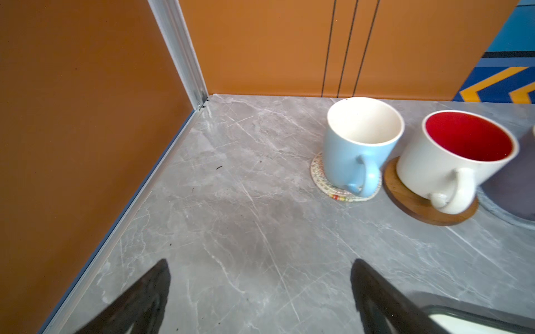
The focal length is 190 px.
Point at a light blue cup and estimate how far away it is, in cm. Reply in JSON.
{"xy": [365, 123], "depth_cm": 25.6}
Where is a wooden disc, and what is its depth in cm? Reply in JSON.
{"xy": [415, 205], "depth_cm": 25.2}
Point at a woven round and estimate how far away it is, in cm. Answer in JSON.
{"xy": [335, 193], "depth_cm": 28.3}
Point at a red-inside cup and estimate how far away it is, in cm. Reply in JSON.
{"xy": [463, 132], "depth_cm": 24.1}
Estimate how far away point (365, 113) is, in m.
0.25
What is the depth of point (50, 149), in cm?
23.5
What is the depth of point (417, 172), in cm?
24.0
